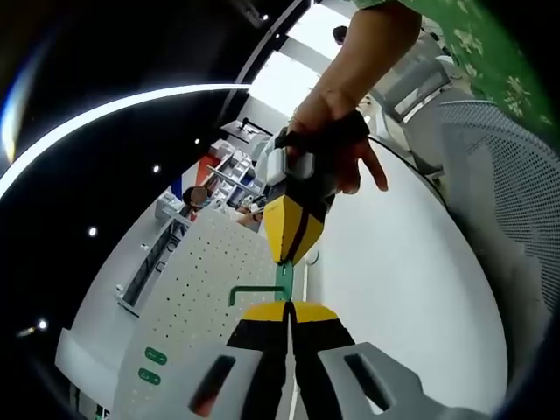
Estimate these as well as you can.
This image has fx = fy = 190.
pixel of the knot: not in frame
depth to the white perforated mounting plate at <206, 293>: 35.5 cm
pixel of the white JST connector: not in frame
